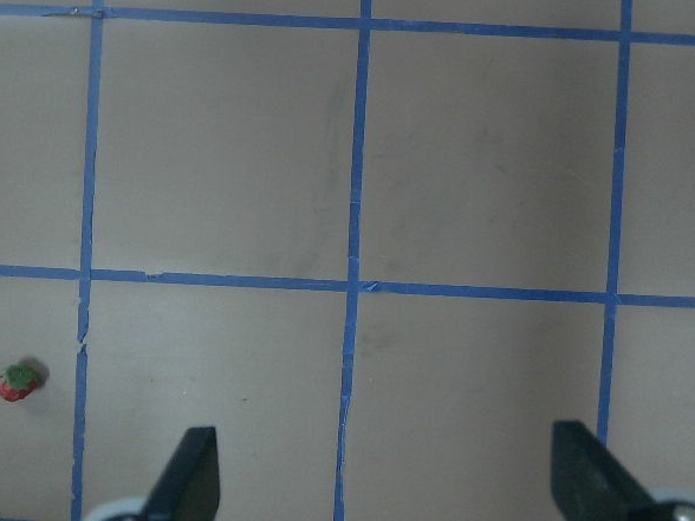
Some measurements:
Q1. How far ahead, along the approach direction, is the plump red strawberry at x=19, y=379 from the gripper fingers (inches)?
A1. 12.2 inches

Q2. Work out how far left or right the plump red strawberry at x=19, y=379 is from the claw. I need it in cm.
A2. Left: 29.8 centimeters

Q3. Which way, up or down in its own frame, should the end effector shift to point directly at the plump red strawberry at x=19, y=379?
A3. Down

